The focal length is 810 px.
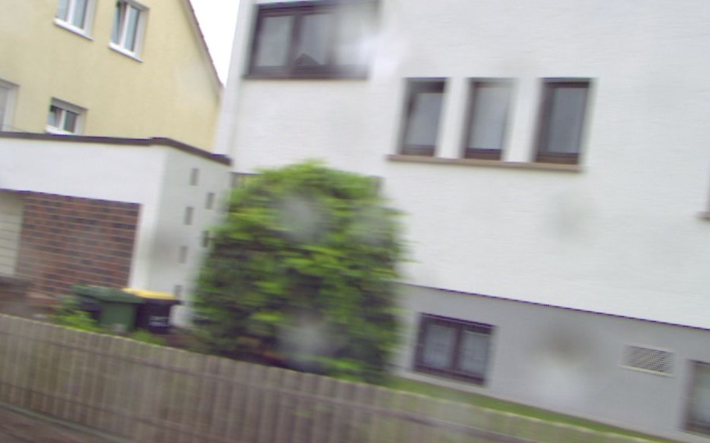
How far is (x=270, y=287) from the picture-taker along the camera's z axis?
13.1 feet

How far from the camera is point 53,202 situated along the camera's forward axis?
11.3 m

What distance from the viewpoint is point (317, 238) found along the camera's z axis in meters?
4.12

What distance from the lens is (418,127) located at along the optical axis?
401 inches

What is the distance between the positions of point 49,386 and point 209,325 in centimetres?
122

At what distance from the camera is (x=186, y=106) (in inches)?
836

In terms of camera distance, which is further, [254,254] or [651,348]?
[651,348]

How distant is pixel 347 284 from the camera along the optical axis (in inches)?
158

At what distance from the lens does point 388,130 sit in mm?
9857

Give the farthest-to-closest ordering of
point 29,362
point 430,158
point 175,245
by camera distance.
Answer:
point 175,245, point 430,158, point 29,362

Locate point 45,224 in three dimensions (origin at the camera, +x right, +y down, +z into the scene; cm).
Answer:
(-436, 5, 1138)

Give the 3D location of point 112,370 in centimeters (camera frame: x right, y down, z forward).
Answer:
(-152, 90, 500)

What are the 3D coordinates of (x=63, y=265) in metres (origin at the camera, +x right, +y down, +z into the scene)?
(-4.00, 0.59, 11.05)

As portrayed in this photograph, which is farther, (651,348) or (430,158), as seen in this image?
(430,158)

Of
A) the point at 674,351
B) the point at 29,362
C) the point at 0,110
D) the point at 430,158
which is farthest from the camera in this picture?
the point at 0,110

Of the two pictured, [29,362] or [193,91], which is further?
[193,91]

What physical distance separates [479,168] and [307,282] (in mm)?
5449

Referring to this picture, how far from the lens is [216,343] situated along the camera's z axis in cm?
431

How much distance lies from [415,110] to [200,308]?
637cm

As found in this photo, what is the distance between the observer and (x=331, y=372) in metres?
3.98

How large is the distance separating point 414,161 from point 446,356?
2.22 m

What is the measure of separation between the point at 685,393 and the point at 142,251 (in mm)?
6439

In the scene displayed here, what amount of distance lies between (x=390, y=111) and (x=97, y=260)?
14.2 ft
